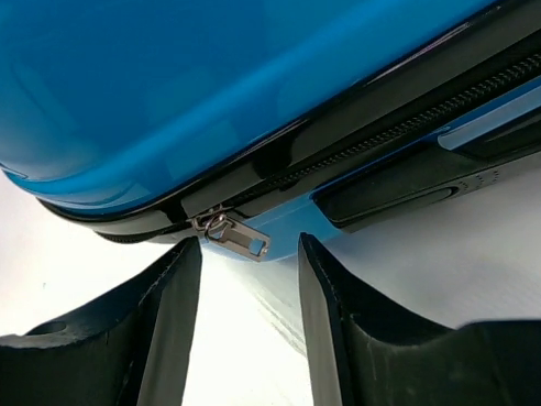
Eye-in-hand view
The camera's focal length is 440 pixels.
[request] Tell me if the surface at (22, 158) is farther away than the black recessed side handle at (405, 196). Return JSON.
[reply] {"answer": false}
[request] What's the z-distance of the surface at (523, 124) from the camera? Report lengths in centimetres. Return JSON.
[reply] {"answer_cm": 14.4}
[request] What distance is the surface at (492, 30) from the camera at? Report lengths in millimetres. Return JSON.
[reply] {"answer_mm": 104}
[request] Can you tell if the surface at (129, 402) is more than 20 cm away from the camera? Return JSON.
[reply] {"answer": false}
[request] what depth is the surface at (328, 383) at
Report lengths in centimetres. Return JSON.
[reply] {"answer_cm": 8.1}
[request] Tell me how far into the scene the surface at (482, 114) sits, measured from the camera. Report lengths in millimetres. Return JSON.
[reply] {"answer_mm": 137}
